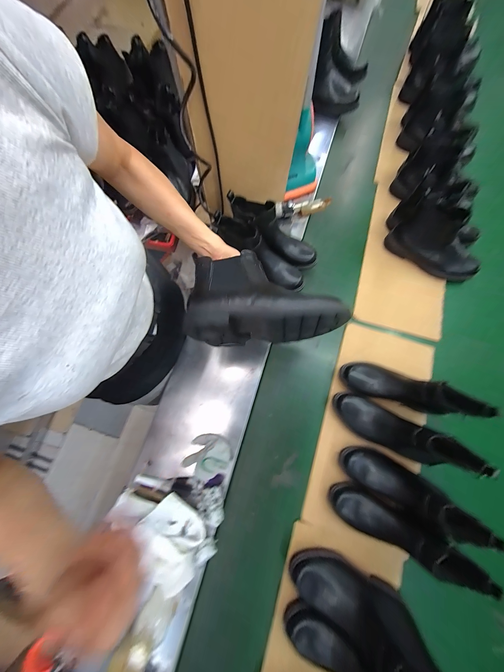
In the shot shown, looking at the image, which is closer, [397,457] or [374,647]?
[374,647]

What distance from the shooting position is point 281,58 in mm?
381

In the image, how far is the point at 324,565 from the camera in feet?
1.550

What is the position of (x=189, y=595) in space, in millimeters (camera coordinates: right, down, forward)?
(-136, 561, 466)

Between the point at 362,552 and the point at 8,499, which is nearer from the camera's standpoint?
the point at 8,499

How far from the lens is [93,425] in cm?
125.8

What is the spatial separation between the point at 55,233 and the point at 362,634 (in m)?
0.754

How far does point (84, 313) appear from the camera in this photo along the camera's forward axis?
0.220 metres

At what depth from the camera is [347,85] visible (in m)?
0.782

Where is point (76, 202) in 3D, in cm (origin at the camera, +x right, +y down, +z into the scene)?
(-15.5, -11.8, 19.1)

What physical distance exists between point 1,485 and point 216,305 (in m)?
0.377

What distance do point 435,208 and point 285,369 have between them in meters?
0.579

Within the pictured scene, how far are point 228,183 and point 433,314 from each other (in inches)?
29.96

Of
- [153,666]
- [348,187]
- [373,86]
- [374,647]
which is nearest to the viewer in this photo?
[374,647]

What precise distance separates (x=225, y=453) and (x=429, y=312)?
2.423ft

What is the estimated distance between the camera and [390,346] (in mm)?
593

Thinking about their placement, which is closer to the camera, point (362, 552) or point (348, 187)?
point (362, 552)

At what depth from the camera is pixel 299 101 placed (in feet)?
1.427

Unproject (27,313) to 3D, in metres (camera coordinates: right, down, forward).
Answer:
(-0.189, -0.019, 0.182)

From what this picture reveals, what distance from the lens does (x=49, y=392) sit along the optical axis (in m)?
0.217

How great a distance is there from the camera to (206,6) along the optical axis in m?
0.341

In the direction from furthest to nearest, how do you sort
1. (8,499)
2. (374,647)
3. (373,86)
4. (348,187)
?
(373,86)
(348,187)
(374,647)
(8,499)

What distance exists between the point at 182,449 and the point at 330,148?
1.143 metres
